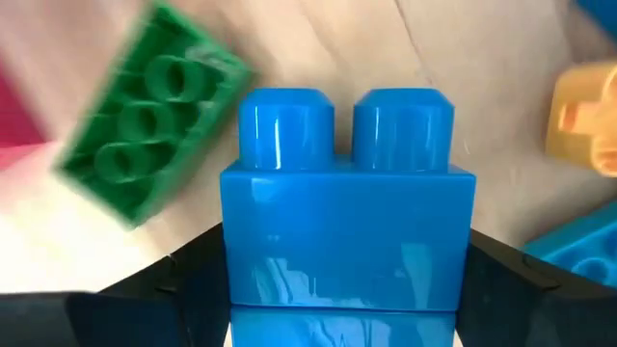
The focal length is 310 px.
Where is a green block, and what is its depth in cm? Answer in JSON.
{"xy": [145, 158], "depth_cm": 9.9}
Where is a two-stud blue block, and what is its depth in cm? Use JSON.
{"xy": [348, 222], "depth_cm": 7.6}
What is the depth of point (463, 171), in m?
0.076
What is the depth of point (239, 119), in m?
0.079
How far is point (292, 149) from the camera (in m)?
0.076
